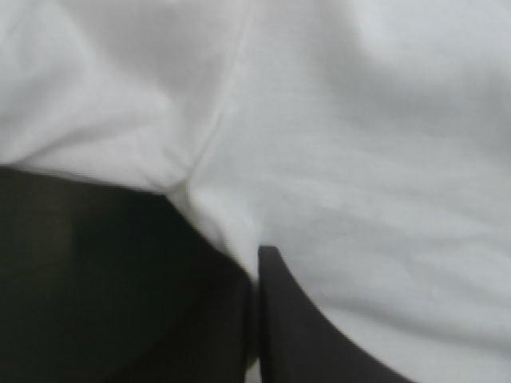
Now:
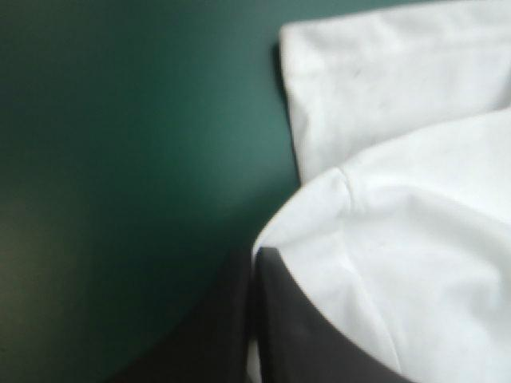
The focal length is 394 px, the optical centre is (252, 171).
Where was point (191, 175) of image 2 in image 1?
out of view
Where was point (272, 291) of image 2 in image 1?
on the gripper
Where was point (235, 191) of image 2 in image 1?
out of view
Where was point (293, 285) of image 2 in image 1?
on the gripper
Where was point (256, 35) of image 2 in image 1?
out of view
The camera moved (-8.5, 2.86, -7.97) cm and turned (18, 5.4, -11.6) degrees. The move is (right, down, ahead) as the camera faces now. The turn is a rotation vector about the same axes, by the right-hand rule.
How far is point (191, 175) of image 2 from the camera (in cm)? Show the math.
In image 1: out of view, so can't triangulate
Estimated depth ≈ 16.9 cm
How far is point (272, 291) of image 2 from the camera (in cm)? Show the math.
In image 1: it moves with the camera, so can't triangulate
Estimated depth ≈ 8.9 cm
